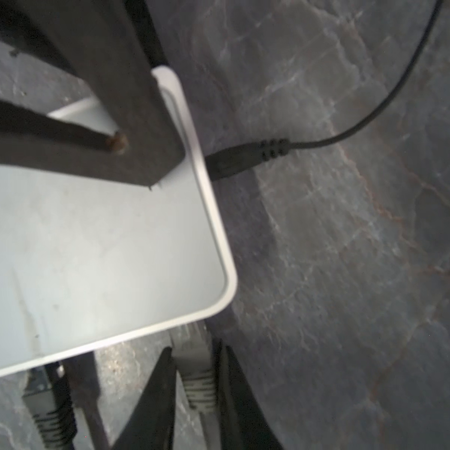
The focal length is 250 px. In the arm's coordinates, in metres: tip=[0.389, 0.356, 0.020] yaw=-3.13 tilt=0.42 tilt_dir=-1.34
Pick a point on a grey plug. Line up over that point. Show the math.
Grey plug: at (196, 374)
Spot straight below the gripper: (192, 360)
Error right in the picture ≈ 0.002 m
Error up in the picture ≈ 0.000 m
Picture right, in the arm's axes = (cos(yaw), sin(yaw)) = (cos(-3.13), sin(-3.13)) = (-1.000, -0.012)
Picture up, in the arm's axes = (-sin(yaw), cos(yaw)) = (0.012, -1.000)
Move = error right × picture right + error up × picture up = 0.002 × (-1.000, -0.012) + 0.000 × (0.012, -1.000) = (-0.002, 0.000) m
Goal = tip + move = (0.389, 0.356) + (-0.002, 0.000) = (0.387, 0.356) m
Length of the move = √((-0.002)² + 0.000²) = 0.002 m
Lined up to begin with (within 0.02 m)? 0.002 < 0.02, so yes
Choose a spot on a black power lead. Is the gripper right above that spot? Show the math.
Black power lead: at (241, 156)
Spot straight below the gripper: (192, 360)
Error right in the picture ≈ 0.018 m
Error up in the picture ≈ 0.070 m
Picture right, in the arm's axes = (cos(yaw), sin(yaw)) = (cos(-3.13), sin(-3.13)) = (-1.000, -0.012)
Picture up, in the arm's axes = (-sin(yaw), cos(yaw)) = (0.012, -1.000)
Move = error right × picture right + error up × picture up = 0.018 × (-1.000, -0.012) + 0.070 × (0.012, -1.000) = (-0.017, -0.070) m
Goal = tip + move = (0.389, 0.356) + (-0.017, -0.070) = (0.372, 0.286) m
Length of the move = √((-0.017)² + (-0.070)²) = 0.072 m
Lined up (within 0.02 m)? 0.072 ≥ 0.02, so no
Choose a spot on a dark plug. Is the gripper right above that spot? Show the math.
Dark plug: at (44, 392)
Spot straight below the gripper: (192, 360)
Error right in the picture ≈ -0.053 m
Error up in the picture ≈ -0.009 m
Picture right, in the arm's axes = (cos(yaw), sin(yaw)) = (cos(-3.13), sin(-3.13)) = (-1.000, -0.012)
Picture up, in the arm's axes = (-sin(yaw), cos(yaw)) = (0.012, -1.000)
Move = error right × picture right + error up × picture up = -0.053 × (-1.000, -0.012) + (-0.009) × (0.012, -1.000) = (0.053, 0.010) m
Goal = tip + move = (0.389, 0.356) + (0.053, 0.010) = (0.442, 0.366) m
Length of the move = √(0.053² + 0.010²) = 0.054 m
Lined up (within 0.02 m)? 0.054 ≥ 0.02, so no
